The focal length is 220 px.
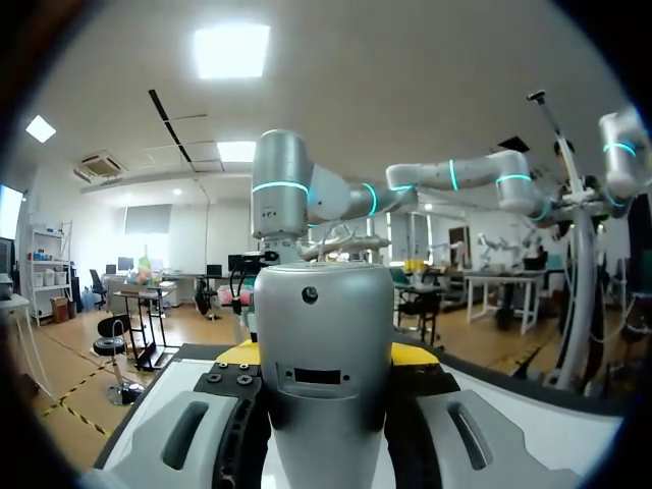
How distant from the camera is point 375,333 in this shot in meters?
0.067

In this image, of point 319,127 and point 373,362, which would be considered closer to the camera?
point 373,362

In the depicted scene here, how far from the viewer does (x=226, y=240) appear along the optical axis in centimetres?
421.8

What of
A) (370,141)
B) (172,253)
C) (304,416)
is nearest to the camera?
(304,416)

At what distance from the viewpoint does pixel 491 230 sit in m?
3.581

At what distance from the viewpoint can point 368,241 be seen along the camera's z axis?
196.0cm

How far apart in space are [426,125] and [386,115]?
1.835 feet

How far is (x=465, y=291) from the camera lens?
405.7 cm

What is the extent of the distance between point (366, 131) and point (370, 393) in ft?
9.572

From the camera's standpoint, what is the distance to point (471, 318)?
2.851m

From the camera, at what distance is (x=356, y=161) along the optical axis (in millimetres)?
3331

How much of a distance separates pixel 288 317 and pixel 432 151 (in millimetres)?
3499

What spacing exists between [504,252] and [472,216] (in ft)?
5.025

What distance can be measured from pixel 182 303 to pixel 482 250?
6112mm

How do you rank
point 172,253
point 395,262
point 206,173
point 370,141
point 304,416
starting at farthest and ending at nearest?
point 395,262 → point 172,253 → point 206,173 → point 370,141 → point 304,416

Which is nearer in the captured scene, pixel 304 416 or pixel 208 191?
pixel 304 416

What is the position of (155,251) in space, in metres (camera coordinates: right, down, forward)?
(-3.749, -0.018, 3.487)

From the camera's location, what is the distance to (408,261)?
15.192 ft

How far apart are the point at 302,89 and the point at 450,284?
15.735 ft

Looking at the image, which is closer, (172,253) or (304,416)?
(304,416)

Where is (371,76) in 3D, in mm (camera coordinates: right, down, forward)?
(370, -1609, 1474)

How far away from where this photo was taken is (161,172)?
2843mm

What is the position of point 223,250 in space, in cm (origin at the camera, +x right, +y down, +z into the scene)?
(-227.1, -3.9, 417.6)
